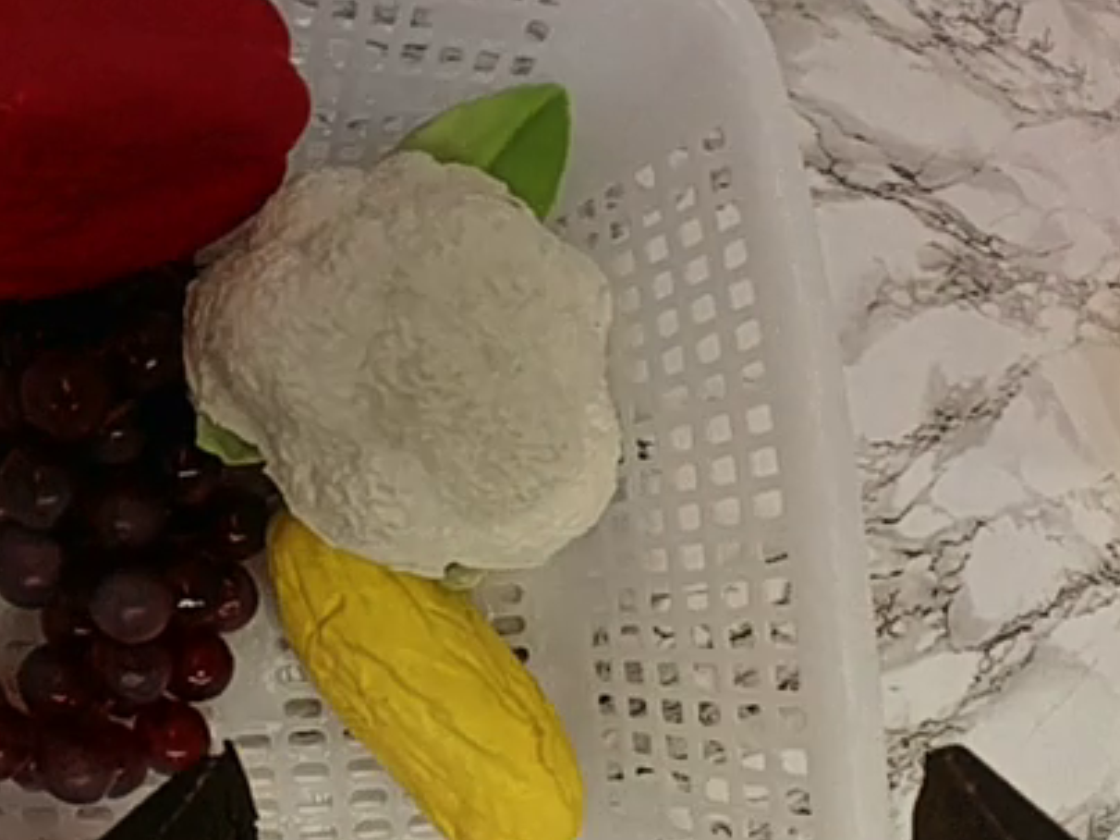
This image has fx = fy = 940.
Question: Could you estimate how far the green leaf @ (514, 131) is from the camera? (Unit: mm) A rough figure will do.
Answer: 262

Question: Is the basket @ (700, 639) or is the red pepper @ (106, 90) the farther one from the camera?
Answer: basket

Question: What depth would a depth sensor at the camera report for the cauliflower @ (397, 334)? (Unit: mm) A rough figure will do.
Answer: 190

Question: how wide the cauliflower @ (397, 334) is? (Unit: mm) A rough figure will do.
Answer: 109

